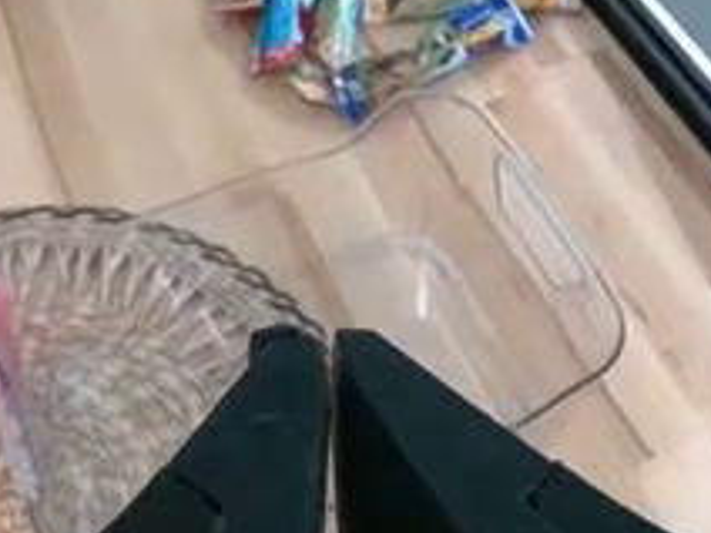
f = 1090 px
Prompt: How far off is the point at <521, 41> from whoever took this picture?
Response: The camera is 69 cm from the point at <521, 41>.

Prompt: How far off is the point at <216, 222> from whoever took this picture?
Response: The camera is 62 cm from the point at <216, 222>.

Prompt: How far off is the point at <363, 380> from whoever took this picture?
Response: The camera is 9 cm from the point at <363, 380>.

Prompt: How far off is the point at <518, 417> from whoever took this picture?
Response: The camera is 56 cm from the point at <518, 417>.

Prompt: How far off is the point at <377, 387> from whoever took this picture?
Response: The camera is 9 cm from the point at <377, 387>.

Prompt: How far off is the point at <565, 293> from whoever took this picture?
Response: The camera is 59 cm from the point at <565, 293>.

